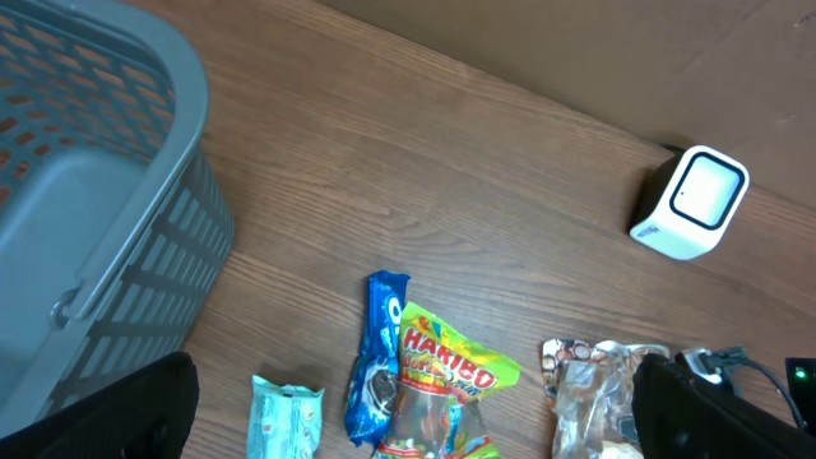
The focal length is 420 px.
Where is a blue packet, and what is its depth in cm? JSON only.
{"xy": [372, 389], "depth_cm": 44.1}
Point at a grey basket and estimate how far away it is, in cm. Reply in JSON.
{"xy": [117, 227], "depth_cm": 21.9}
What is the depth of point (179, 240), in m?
0.316
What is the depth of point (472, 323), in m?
0.505
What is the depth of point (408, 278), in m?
0.496
